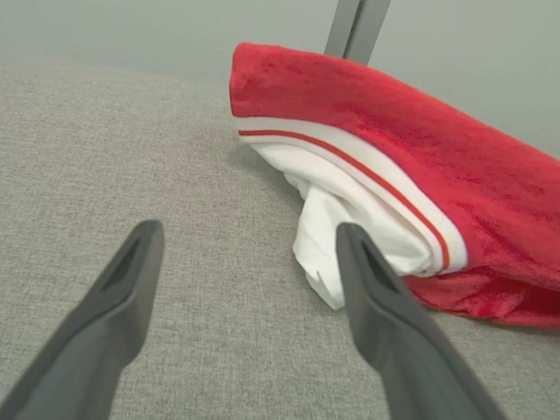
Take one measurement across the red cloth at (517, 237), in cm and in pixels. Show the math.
Real size: about 8.1 cm
Edges: (481, 317), (553, 159)
Apparent size = sqrt((553 - 481)^2 + (317 - 159)^2) = 174 px
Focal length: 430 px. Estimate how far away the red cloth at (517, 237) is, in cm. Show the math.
Depth = focal length * real size / apparent size = 430 * 8.1 / 174 = 20.0 cm
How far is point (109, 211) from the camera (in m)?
0.23
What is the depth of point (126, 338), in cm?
8.3
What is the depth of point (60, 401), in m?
0.06
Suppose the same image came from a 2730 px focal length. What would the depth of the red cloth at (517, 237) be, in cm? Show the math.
Depth = focal length * real size / apparent size = 2730 * 8.1 / 174 = 127.1 cm
